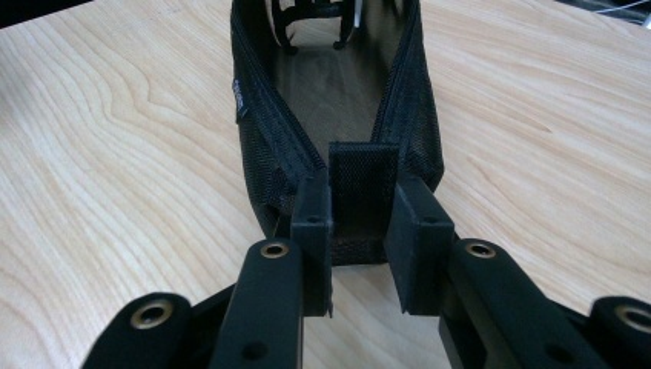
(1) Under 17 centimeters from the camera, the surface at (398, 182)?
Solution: yes
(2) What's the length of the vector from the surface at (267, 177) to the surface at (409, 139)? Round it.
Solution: 5 centimeters
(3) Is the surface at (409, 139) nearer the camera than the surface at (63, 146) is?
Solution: yes
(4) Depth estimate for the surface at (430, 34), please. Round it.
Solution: 29 centimeters
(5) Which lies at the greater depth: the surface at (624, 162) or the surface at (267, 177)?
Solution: the surface at (624, 162)
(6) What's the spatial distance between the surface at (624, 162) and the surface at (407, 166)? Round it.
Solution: 17 centimeters
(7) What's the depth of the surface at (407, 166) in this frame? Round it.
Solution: 10 centimeters
